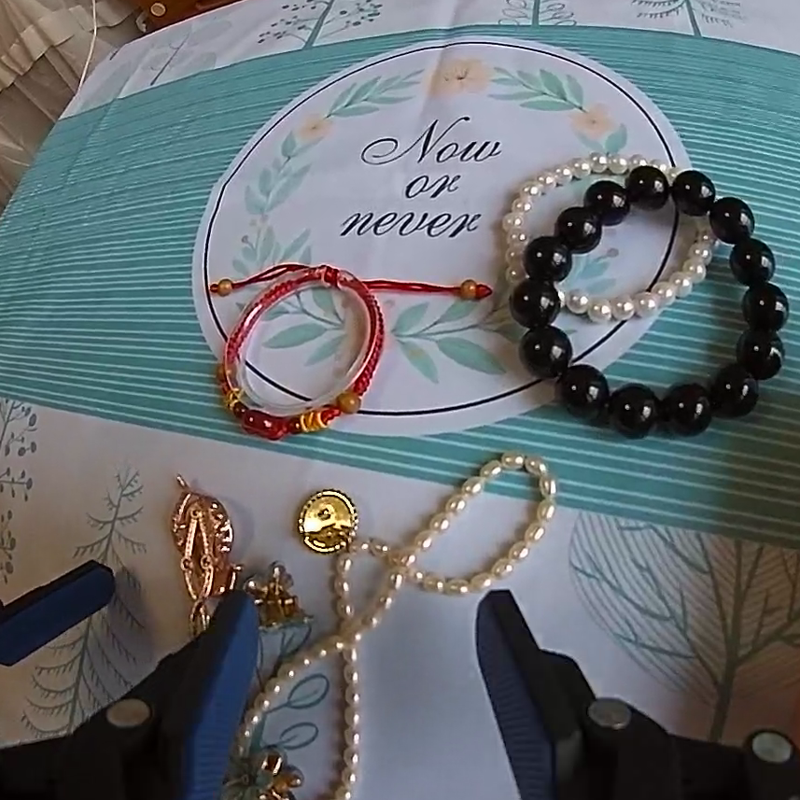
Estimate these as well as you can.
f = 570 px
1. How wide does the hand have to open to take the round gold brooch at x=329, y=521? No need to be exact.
2 cm.
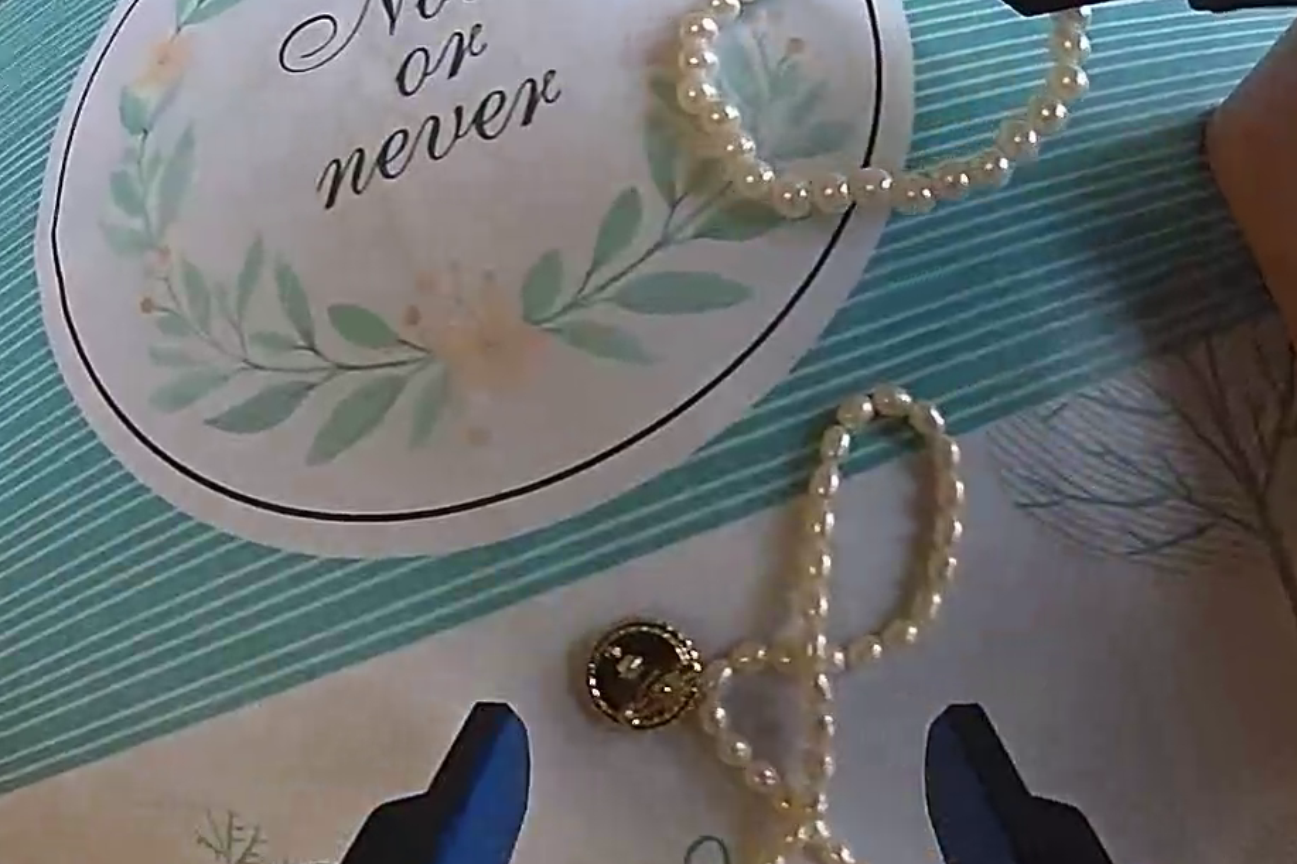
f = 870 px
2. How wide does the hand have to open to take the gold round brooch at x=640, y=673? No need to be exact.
2 cm.
